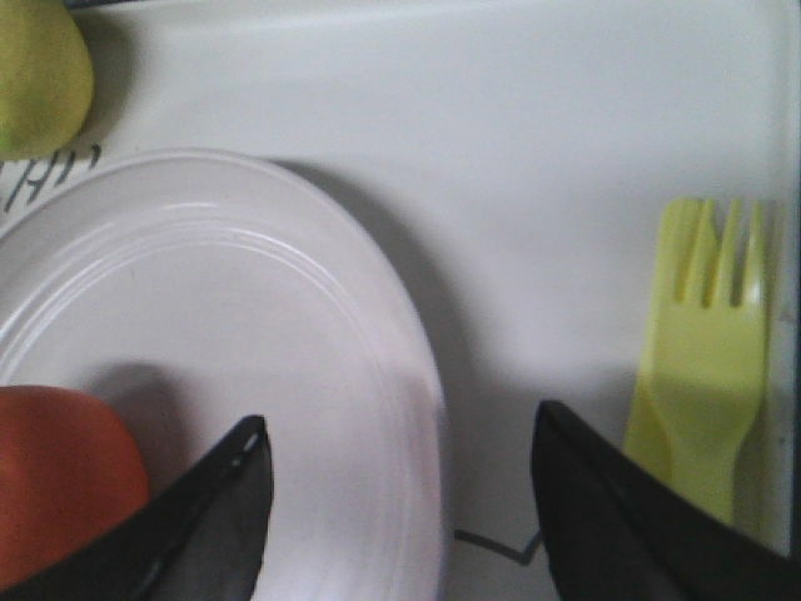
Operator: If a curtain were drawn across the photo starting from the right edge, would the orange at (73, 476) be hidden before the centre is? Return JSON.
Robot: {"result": "no"}
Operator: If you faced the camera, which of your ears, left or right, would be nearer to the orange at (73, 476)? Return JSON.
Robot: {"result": "right"}
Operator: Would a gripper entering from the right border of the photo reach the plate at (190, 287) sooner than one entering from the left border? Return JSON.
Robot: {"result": "no"}
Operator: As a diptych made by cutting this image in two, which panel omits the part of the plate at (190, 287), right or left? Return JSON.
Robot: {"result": "right"}
